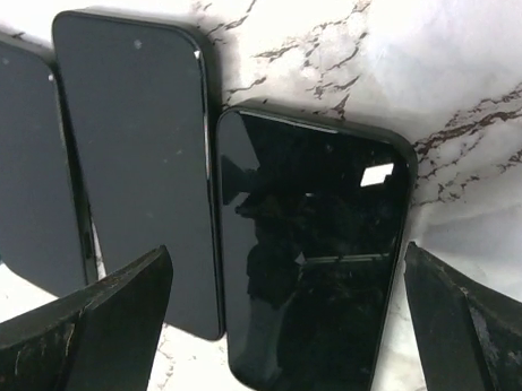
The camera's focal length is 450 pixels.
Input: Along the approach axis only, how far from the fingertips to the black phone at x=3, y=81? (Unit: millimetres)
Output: Approx. 82mm.
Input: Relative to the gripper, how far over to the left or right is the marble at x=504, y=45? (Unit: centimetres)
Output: Best guess: 6.0cm to the right.
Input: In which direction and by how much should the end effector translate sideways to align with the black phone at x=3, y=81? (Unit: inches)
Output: From here, 4.9in to the left.
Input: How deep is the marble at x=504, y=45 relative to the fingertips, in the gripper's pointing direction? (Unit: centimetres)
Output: Estimated 2.7cm.
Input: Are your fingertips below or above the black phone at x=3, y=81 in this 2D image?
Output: In the 2D image, the fingertips are below the black phone at x=3, y=81.
